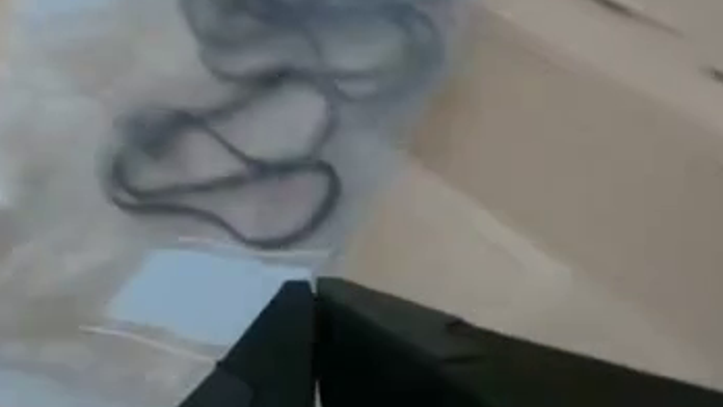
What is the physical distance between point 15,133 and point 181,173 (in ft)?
0.221

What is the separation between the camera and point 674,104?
0.160 m

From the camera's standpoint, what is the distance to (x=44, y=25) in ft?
0.716

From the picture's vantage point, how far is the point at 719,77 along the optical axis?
6.29 inches

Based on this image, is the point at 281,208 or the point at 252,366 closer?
the point at 252,366

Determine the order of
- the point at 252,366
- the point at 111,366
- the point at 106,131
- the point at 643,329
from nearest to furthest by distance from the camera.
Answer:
the point at 252,366, the point at 643,329, the point at 111,366, the point at 106,131

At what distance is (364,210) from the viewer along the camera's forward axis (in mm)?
166

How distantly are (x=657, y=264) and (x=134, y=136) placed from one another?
0.451ft

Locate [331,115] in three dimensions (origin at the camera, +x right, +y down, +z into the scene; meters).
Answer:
(-0.009, -0.023, 0.178)

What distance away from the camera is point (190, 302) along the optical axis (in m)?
0.168

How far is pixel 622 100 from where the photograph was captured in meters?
0.162

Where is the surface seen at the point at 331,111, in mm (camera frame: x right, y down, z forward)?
(-9, -24, 178)

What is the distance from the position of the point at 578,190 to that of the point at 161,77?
4.72 inches

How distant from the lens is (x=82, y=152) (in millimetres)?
194

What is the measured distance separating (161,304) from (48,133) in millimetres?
74

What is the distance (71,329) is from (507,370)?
0.471ft

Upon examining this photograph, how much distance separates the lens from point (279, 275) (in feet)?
0.540

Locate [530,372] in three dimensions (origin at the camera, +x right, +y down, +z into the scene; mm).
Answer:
(15, 15, 65)

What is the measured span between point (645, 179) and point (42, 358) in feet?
0.508

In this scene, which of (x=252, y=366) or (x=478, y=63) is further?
(x=478, y=63)

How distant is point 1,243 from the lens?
0.190m

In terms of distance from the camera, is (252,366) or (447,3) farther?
(447,3)

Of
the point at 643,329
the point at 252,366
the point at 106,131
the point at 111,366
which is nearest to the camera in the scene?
the point at 252,366
